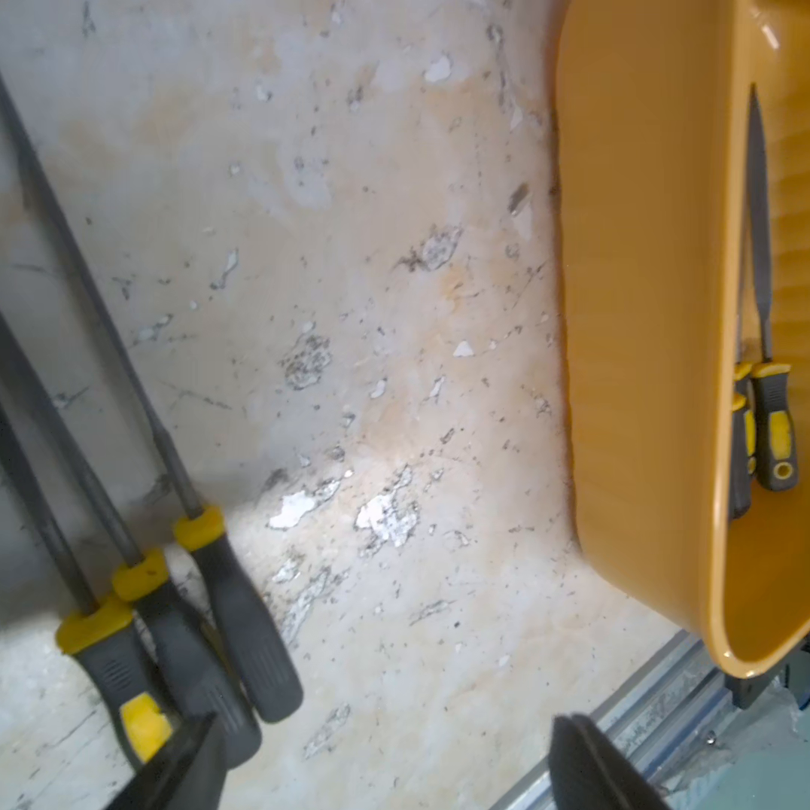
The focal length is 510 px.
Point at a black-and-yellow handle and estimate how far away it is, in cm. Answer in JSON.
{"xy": [778, 465], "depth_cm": 25.3}
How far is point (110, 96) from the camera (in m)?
0.111
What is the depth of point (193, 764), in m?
0.072
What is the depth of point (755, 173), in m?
0.229
